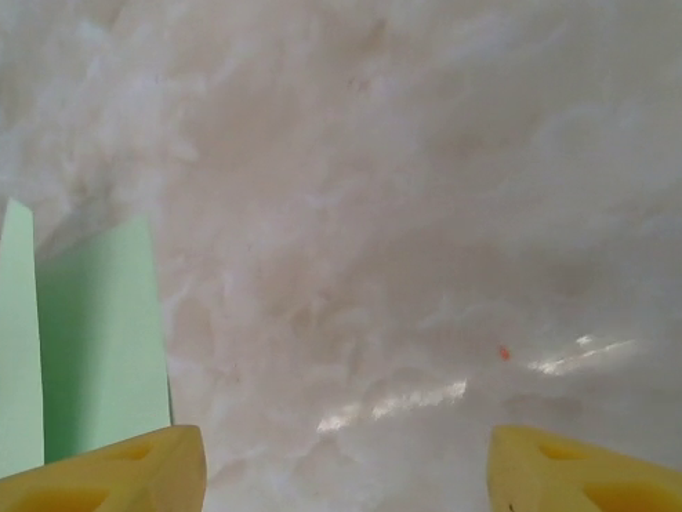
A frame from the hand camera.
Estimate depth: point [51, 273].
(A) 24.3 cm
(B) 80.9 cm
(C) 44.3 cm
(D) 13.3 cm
A
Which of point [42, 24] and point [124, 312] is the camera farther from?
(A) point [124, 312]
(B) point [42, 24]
B
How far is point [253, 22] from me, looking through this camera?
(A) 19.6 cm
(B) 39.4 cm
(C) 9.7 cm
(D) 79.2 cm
A
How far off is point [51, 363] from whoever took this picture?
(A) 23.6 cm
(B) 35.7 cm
A
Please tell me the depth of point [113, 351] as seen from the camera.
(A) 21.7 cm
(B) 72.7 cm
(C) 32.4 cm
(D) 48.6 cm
A
